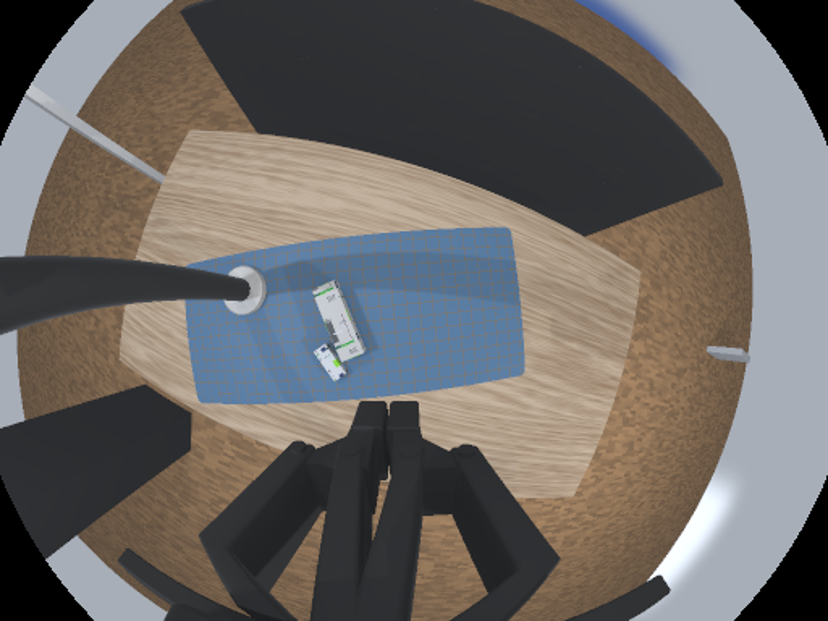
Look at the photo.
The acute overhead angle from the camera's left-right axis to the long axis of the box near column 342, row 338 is 67°.
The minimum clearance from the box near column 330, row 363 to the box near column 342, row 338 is 0.4 inches.
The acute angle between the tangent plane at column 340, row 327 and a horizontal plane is 1°.
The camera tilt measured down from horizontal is 84°.
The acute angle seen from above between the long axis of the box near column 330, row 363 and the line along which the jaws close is 57°.
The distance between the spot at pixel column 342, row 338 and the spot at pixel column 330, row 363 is 2.2 inches.
